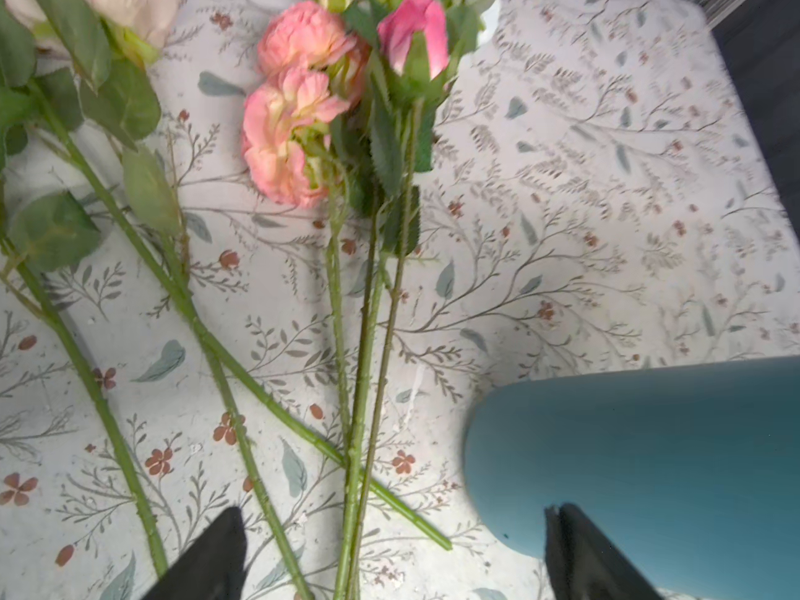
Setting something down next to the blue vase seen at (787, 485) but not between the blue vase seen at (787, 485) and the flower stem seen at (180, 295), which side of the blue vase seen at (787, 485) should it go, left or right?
right
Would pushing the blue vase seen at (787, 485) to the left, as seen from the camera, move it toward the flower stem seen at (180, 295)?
yes
